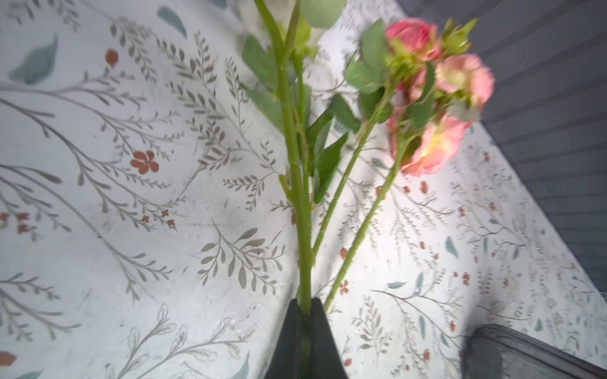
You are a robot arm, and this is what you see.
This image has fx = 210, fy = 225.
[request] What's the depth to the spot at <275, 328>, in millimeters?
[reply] 154 millimeters.
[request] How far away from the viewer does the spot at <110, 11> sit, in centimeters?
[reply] 13.5 centimeters.
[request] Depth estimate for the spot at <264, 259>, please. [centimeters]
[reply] 15.7 centimeters.
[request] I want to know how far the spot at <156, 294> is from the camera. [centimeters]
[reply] 12.6 centimeters.
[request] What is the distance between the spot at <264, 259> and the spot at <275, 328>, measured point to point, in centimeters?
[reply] 4.7 centimeters.
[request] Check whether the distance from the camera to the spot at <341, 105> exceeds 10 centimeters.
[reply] Yes.
